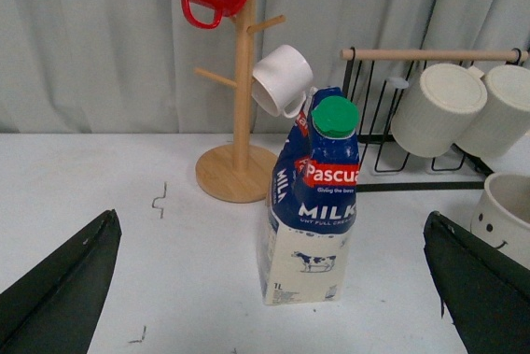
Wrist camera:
Prompt: If I want the fingers aimed exactly at the cup at (502,214), how do I shift them without going forward?
Response: 24.5 centimeters right / 16.7 centimeters down

Prompt: How far apart sideways are the gripper tips and the milk at (311,205), and in what direction?
Response: 5.0 centimeters right

Prompt: What's the remaining forward stroke to the cup at (502,214)?
Response: 18.4 centimeters

